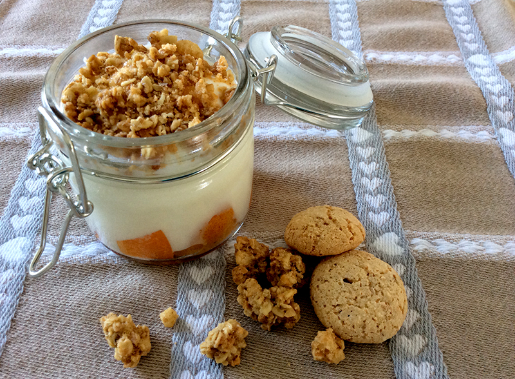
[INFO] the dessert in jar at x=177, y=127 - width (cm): 9.5
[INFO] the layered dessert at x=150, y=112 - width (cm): 7.5
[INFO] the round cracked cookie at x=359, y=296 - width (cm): 4.3
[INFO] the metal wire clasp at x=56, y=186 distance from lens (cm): 26.1
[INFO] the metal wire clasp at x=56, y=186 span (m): 0.059
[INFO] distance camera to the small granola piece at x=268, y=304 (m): 0.283
